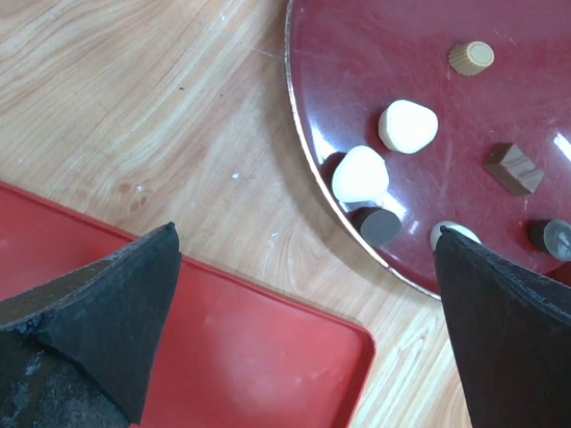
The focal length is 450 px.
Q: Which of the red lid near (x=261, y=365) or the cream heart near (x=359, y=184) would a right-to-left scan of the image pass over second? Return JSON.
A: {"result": "the red lid"}
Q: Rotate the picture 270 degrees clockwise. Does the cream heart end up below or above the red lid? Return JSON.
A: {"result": "above"}
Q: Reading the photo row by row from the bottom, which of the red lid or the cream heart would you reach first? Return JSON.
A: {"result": "the red lid"}
